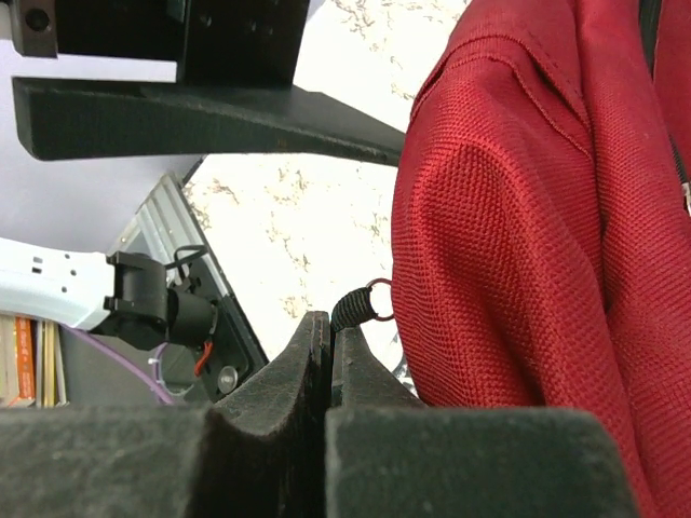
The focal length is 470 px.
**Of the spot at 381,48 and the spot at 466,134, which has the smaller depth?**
spot at 466,134

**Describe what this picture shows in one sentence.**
A dark gripper is close to a large piece of red fabric with a zipper, above a pale speckled surface, with a white and black mechanical arm at the left.

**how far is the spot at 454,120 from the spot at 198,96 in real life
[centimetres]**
8.0

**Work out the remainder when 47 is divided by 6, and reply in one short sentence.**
The remainder is 5.

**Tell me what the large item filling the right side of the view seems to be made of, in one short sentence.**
It seems to be made of woven cloth.

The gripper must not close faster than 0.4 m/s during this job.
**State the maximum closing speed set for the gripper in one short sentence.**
The maximum closing speed is 0.4 m/s.

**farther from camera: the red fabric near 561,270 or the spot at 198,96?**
spot at 198,96

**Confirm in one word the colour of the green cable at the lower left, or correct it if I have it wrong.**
Purple

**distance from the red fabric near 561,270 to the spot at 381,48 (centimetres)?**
52.0

